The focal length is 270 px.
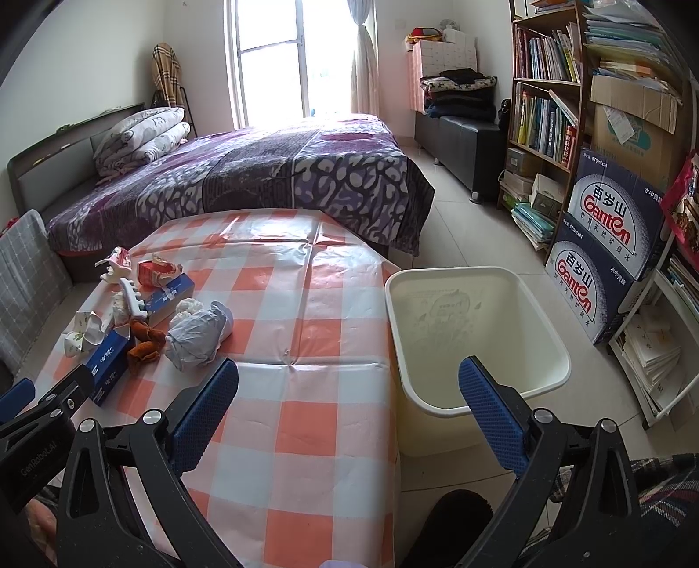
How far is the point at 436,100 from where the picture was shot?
145.1 centimetres

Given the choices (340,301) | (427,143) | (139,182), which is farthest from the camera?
(427,143)

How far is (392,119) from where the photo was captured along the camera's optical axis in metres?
2.202

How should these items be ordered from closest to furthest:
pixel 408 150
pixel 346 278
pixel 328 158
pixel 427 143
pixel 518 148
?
pixel 346 278
pixel 328 158
pixel 518 148
pixel 427 143
pixel 408 150

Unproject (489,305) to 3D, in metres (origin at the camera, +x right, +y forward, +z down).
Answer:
(0.242, 0.423, 0.036)

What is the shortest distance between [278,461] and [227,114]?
298.5 centimetres

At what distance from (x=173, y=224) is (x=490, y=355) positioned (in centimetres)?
81.0

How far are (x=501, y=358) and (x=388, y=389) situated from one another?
0.278 metres

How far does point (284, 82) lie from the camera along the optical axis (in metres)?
2.078

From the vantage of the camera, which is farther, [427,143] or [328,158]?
[427,143]

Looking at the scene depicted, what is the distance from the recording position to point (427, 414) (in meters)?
0.231

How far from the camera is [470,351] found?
1.618 ft

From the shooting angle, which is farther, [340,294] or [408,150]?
[408,150]

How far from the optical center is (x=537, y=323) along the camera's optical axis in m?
0.314

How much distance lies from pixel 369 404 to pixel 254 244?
0.346m

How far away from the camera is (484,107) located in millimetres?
1407

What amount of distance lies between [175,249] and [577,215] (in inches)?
42.72

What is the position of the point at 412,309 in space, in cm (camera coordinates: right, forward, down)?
(10.1, 42.8, 4.1)

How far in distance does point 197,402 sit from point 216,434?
0.639 feet

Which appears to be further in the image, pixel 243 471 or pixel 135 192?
pixel 135 192

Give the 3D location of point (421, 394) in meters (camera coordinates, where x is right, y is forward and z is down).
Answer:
(0.135, 0.469, 0.208)

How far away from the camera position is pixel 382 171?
1.953 feet

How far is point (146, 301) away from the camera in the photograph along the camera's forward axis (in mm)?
345
